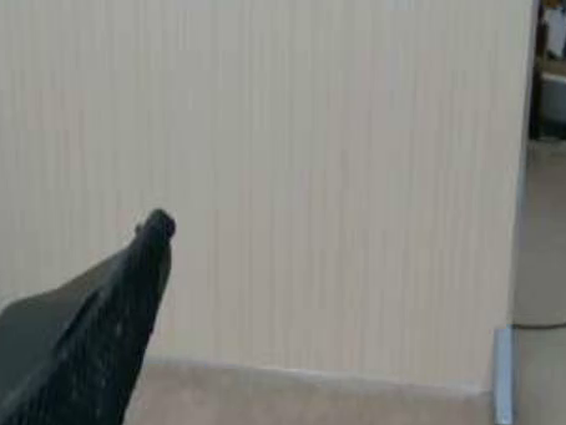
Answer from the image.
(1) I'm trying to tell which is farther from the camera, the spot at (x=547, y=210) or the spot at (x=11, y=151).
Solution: spot at (x=547, y=210)
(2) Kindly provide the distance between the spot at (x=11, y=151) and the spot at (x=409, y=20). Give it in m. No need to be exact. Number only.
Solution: 0.75
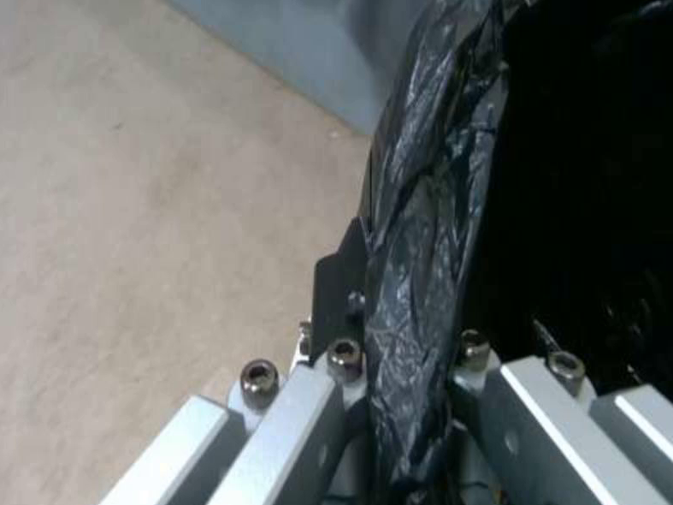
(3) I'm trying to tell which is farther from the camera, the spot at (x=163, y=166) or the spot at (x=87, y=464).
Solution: spot at (x=163, y=166)
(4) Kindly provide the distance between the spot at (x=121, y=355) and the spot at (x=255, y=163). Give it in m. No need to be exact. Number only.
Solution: 0.28
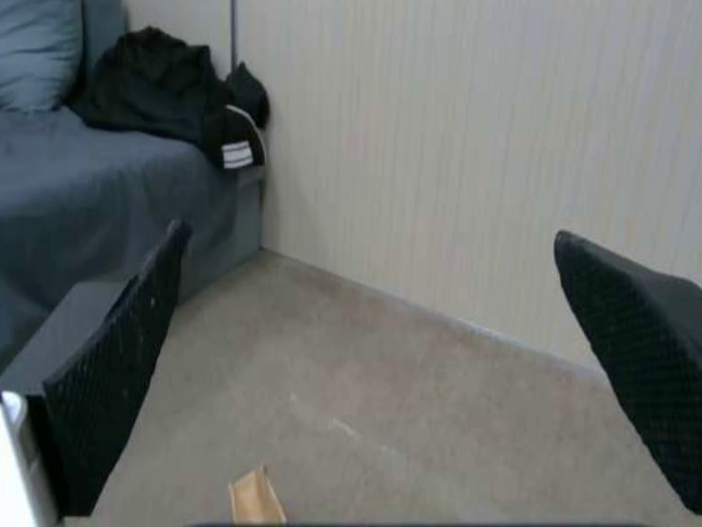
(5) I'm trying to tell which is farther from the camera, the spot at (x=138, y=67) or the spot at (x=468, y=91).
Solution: spot at (x=138, y=67)
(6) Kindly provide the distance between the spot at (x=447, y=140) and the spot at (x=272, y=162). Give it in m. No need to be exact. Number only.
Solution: 0.50
